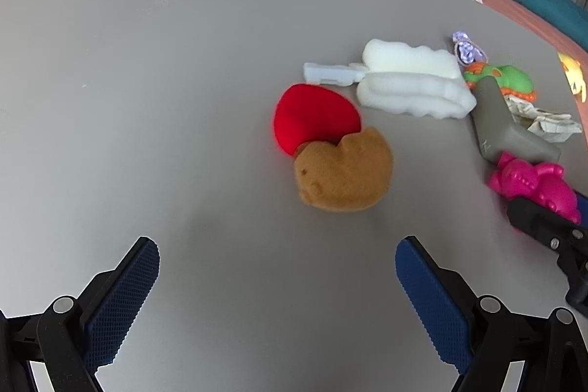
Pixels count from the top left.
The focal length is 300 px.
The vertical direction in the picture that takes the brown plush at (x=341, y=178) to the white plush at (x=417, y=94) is up.
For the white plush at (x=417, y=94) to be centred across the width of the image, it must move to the left.
